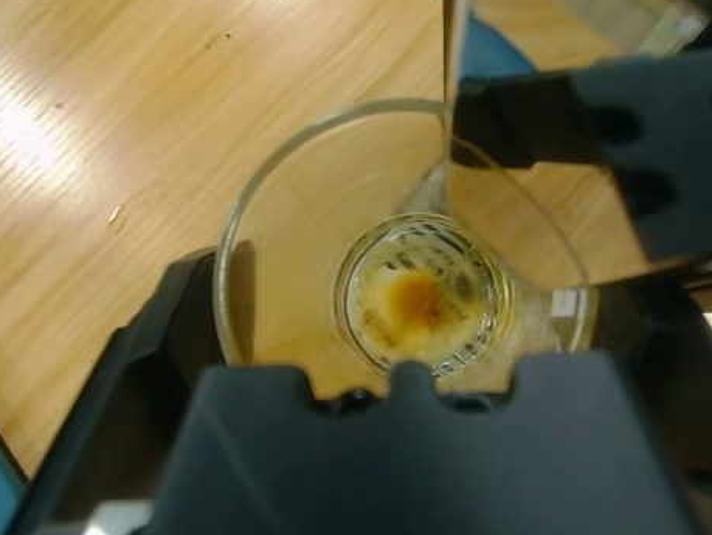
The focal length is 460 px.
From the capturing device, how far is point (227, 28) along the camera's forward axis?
22.5 centimetres

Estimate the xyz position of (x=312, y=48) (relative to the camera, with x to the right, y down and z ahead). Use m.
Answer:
(-0.020, -0.101, 0.216)

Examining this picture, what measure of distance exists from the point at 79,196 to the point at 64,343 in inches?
2.63

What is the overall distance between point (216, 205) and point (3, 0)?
0.541 feet

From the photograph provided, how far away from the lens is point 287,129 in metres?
0.212

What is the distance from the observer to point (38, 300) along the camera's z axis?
0.220 metres

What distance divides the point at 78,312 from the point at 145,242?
42 millimetres

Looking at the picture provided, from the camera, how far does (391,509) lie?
0.142ft

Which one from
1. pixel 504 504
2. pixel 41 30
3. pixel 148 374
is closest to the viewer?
pixel 504 504

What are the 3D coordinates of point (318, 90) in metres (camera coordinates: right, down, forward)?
(-0.017, -0.080, 0.213)

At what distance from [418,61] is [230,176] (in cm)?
9.9

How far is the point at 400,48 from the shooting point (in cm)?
20.9

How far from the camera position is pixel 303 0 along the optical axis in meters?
0.221

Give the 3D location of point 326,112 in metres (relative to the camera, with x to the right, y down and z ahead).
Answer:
(-0.013, -0.070, 0.210)

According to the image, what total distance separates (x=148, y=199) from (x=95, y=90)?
0.062 metres

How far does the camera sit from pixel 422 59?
206 mm

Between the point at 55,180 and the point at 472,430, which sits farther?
the point at 55,180

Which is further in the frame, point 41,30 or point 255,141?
point 41,30

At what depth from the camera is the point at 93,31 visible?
0.776ft

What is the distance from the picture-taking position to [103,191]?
0.223 metres

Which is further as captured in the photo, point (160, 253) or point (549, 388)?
point (160, 253)

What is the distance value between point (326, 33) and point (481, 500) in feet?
0.717

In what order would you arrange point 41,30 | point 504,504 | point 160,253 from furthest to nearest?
point 41,30 → point 160,253 → point 504,504
